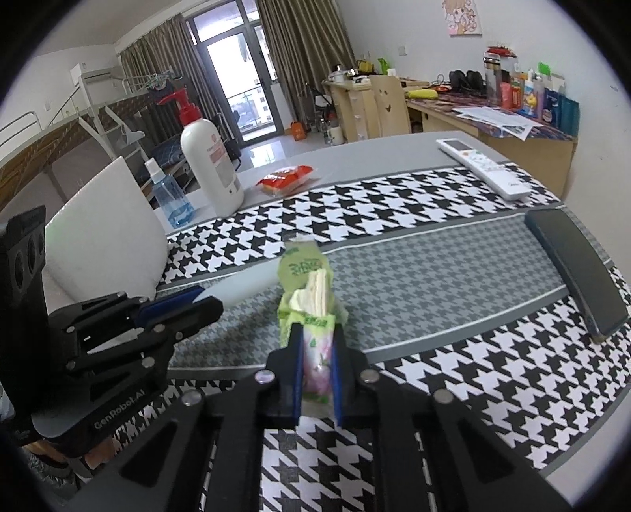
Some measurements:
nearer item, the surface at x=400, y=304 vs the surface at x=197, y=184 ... The surface at x=400, y=304.
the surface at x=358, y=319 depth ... 7in.
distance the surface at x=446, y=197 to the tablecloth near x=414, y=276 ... 5in.
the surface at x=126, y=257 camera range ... 8in.
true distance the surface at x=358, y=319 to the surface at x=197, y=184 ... 126in.
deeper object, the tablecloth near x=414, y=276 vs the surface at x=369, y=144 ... The surface at x=369, y=144.
